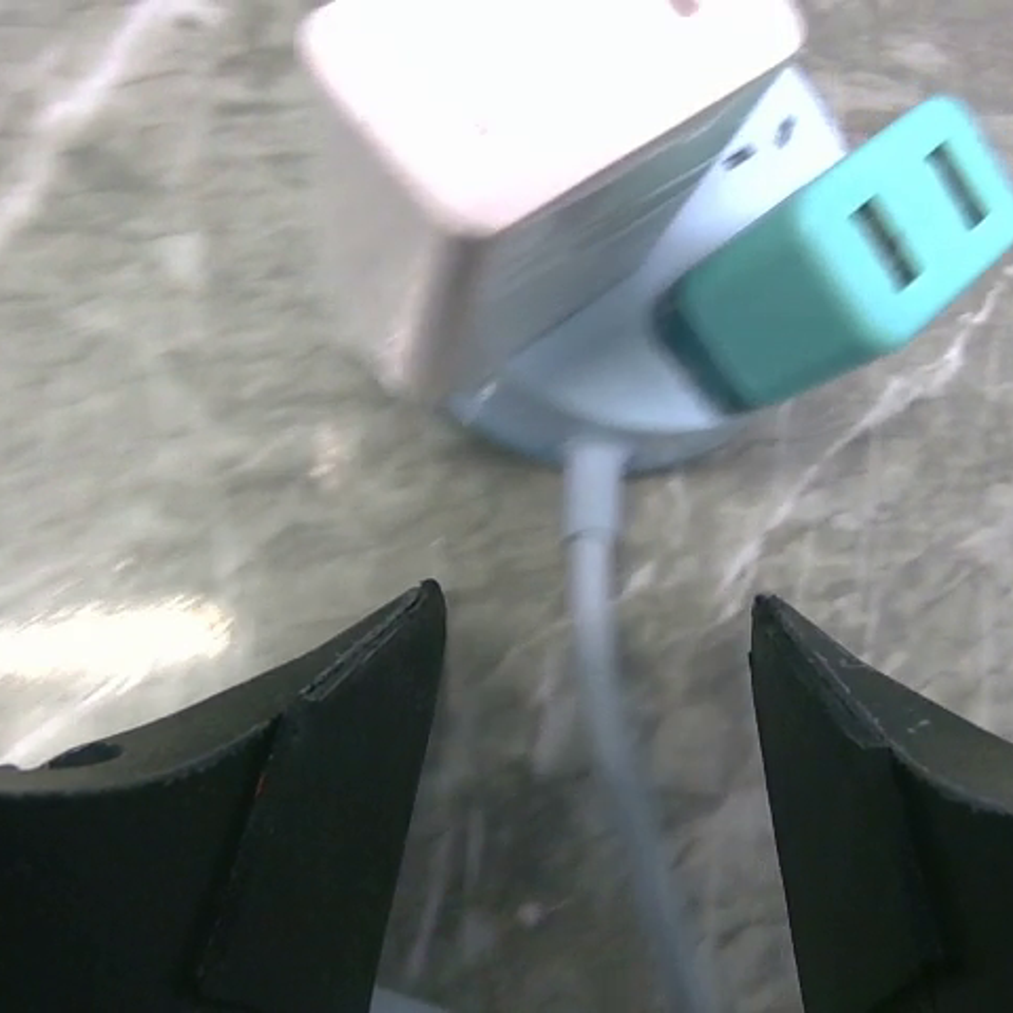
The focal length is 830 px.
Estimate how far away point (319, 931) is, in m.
0.091
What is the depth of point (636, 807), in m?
0.160
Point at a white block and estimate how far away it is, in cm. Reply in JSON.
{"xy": [526, 127], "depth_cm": 8.4}
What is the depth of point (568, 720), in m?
0.159
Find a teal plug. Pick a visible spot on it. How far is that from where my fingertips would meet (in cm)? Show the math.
Where the fingertips would meet: pixel (595, 610), depth ≈ 14.9 cm
Teal plug: pixel (843, 254), depth ≈ 10.7 cm
Forward = object depth − fingertip depth = 10.7 − 14.9 = -4.2 cm
Right of the fingertips ≈ 3.4 cm
Down from the fingertips ≈ -5.1 cm
Straight-line distance = √(forward² + right² + down²) = √((-4.2)² + 3.4² + (-5.1)²) = 7.4 cm
